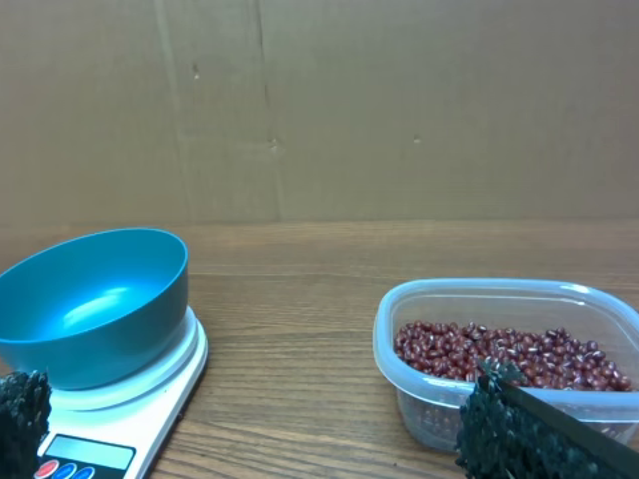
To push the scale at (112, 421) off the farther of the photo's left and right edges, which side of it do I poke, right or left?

Left.

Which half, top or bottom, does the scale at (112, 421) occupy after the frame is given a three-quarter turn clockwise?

Bottom.

